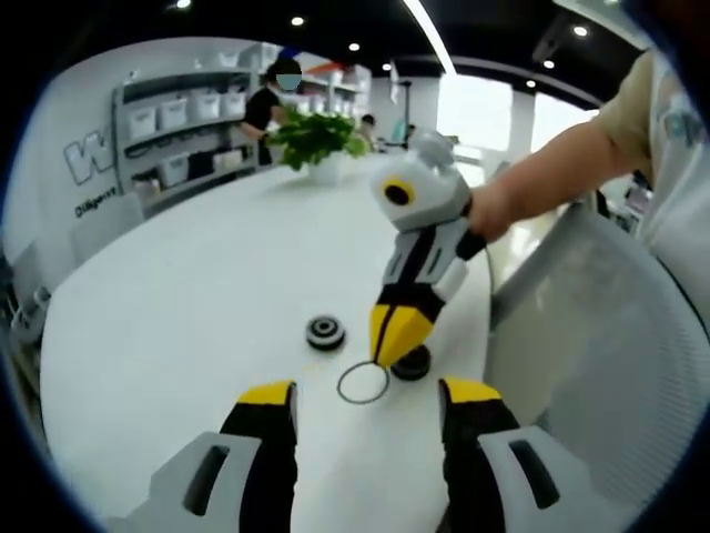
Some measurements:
Operator: Determine whether the point at x=306, y=132 or the point at x=518, y=294 is closer to the camera.
Robot: The point at x=518, y=294, I think.
Operator: Determine whether the point at x=170, y=368 or the point at x=287, y=423 is closer to the camera.
Robot: The point at x=287, y=423, I think.
Operator: Determine whether the point at x=341, y=426 or the point at x=271, y=177 is closer to the camera.
Robot: The point at x=341, y=426, I think.
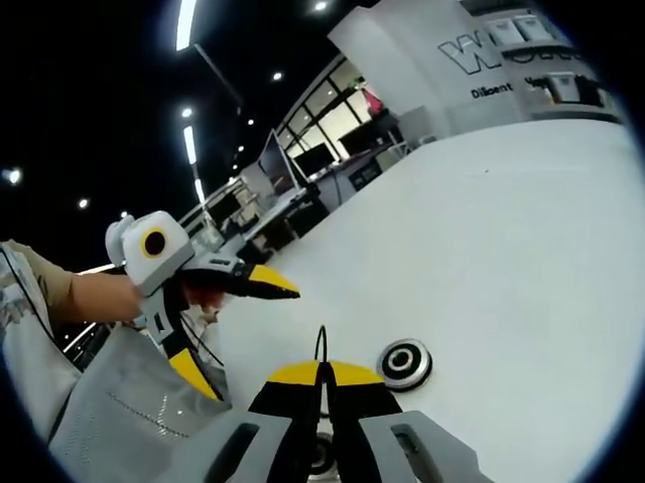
Operator: Determine whether the point at x=220, y=333 or the wheel at x=405, y=362 is closer to the camera.
Robot: The wheel at x=405, y=362, I think.
Operator: Determine whether the point at x=265, y=355 or the point at x=411, y=108 is closer to the camera.
Robot: The point at x=265, y=355, I think.
Operator: Determine whether the point at x=452, y=153 or the point at x=439, y=127 is closer to the camera.
Robot: The point at x=452, y=153, I think.
